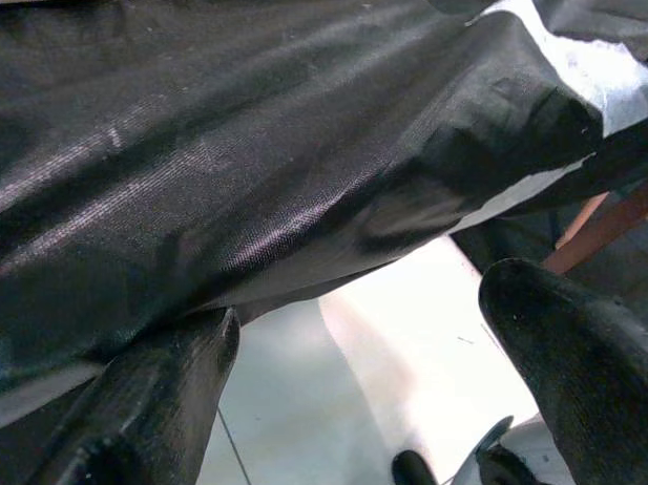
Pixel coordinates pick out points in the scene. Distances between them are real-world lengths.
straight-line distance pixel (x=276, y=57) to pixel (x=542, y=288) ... 8.0 cm.
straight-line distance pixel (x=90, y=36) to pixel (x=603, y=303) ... 11.7 cm.
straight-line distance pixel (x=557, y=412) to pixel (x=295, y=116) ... 7.9 cm.
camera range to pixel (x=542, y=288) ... 8.2 cm.
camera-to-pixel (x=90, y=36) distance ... 9.5 cm.
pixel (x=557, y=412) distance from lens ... 7.3 cm.
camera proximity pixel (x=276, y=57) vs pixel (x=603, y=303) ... Pixel (x=603, y=303).
